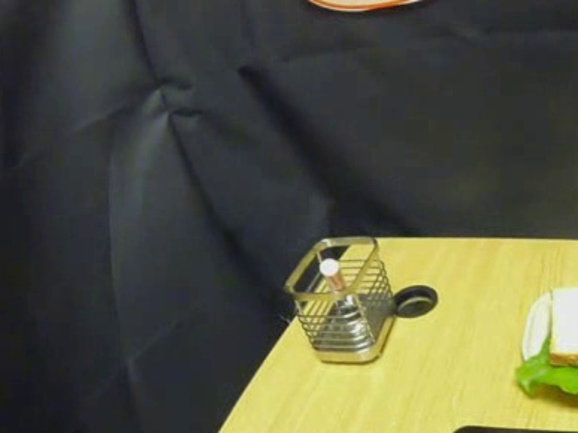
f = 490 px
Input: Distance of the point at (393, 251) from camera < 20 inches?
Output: No
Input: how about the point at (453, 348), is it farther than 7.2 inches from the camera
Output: Yes
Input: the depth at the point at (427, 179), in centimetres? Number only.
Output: 70.1
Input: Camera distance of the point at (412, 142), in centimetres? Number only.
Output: 68.2
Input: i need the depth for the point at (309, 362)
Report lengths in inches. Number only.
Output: 19.6
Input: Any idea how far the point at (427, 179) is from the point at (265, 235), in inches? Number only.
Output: 13.1
